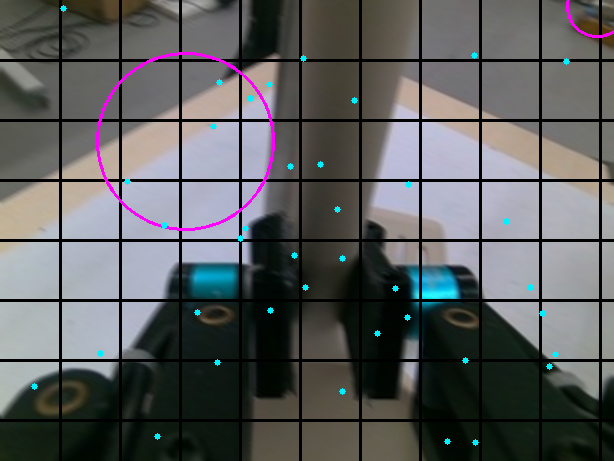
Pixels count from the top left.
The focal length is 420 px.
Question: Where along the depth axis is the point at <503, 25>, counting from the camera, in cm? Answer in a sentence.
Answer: That's 235.5 centimetres.

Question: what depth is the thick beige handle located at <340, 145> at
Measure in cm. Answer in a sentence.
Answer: Its depth is about 6.8 centimetres.

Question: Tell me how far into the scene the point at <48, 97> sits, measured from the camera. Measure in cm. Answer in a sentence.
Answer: I'd estimate 147.6 centimetres.

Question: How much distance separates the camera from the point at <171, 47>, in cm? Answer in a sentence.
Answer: That's 181.0 centimetres.

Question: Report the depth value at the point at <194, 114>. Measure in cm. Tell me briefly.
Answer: Approximately 48.1 centimetres.

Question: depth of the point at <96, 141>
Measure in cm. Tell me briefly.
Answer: 136.2 centimetres.

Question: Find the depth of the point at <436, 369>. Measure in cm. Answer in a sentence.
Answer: It's roughly 6.7 centimetres from the lens.

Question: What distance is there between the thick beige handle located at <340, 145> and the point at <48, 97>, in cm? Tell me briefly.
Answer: Best guess: 177.9 centimetres.

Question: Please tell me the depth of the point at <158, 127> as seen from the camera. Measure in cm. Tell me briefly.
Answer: 45.9 centimetres from the camera.

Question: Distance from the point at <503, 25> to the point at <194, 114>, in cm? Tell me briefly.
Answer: About 243.2 centimetres apart.

